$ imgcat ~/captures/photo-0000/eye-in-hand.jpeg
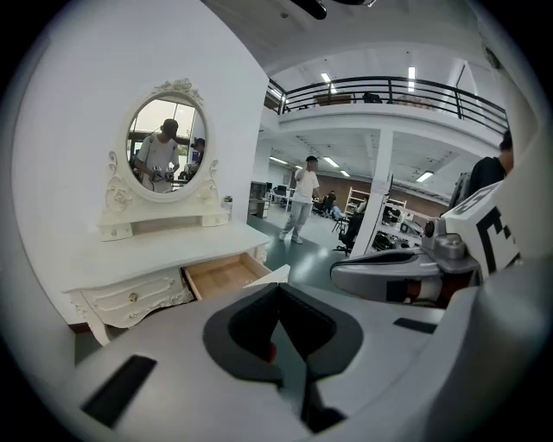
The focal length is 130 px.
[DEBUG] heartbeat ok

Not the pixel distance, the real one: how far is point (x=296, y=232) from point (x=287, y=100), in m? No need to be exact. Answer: Approx. 3.7 meters
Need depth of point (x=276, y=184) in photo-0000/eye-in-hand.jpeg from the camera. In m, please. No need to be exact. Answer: Approx. 5.7 meters
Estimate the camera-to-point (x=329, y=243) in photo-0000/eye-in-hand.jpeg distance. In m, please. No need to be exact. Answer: Approx. 3.3 meters
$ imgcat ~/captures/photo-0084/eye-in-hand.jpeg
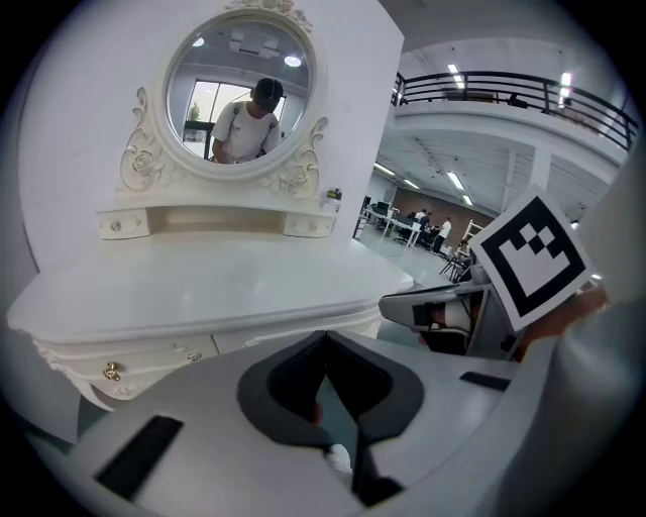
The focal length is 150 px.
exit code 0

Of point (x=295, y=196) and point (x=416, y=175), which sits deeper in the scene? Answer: Point (x=416, y=175)
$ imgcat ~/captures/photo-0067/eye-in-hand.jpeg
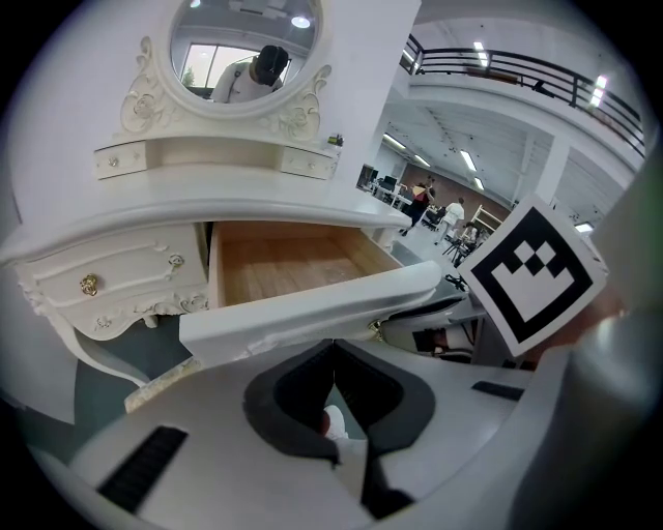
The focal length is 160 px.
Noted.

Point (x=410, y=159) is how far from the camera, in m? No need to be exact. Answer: Approx. 4.7 meters
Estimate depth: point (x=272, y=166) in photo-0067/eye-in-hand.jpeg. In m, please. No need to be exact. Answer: Approx. 0.5 meters
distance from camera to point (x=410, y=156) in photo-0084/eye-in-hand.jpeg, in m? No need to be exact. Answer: Approx. 3.5 meters
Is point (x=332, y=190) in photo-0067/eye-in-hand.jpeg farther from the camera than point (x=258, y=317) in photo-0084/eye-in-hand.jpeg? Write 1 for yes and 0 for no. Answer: 1
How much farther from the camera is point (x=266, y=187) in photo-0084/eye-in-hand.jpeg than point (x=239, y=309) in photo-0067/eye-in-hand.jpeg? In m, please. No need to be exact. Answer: 0.4 meters
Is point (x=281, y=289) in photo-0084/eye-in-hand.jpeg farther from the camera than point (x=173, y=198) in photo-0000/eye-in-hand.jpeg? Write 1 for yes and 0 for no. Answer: 0
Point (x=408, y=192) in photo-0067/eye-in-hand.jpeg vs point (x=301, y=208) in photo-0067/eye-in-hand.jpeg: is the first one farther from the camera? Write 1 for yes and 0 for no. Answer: 1
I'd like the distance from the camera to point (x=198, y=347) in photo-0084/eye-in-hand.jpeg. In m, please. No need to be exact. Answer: Approx. 0.2 meters
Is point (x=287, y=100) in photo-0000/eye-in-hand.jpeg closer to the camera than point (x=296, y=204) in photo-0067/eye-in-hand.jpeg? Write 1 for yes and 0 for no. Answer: 0
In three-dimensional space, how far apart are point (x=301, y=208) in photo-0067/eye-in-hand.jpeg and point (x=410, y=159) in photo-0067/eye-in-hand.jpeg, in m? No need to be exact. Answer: Approx. 6.5 meters
